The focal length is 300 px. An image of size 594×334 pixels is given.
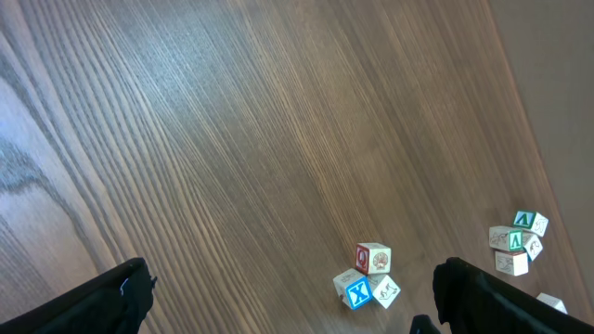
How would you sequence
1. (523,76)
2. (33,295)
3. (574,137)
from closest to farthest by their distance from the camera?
(33,295) → (523,76) → (574,137)

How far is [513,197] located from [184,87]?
51.0cm

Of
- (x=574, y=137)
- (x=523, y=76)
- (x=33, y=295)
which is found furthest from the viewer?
(x=574, y=137)

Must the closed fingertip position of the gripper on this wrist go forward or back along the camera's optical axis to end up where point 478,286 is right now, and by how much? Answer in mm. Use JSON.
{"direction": "back", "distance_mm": 19}

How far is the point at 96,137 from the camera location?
0.924 ft

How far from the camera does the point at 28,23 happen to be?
0.265 metres

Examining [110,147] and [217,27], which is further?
[217,27]

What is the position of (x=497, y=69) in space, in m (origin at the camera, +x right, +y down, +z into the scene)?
(0.313, -0.155, 0.467)

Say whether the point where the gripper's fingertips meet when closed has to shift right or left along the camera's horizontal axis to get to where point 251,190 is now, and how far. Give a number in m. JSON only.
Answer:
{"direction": "left", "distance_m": 0.050}

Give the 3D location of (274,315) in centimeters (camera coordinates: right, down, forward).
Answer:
(-2.6, 16.8, 33.9)

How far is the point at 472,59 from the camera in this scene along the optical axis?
0.450 meters

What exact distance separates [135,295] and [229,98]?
0.263 meters

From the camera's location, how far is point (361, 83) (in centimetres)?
38.1

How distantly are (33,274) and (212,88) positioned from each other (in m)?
0.236

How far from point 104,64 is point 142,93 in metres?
0.041

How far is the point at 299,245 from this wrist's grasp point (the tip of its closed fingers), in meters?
0.261

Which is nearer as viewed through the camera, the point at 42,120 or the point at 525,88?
the point at 42,120

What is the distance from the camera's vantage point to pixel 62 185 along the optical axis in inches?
10.73

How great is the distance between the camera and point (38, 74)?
267mm

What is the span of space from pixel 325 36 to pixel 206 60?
0.146 m

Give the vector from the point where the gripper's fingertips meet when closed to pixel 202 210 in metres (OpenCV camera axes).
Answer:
(-0.097, 0.010, 0.218)

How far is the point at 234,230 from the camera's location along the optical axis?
325 millimetres

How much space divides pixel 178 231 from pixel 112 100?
0.466 ft

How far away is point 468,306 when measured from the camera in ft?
0.265

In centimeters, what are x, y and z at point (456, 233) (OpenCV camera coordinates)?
(23.1, 9.5, 43.5)

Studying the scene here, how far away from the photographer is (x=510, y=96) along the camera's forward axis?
18.80 inches
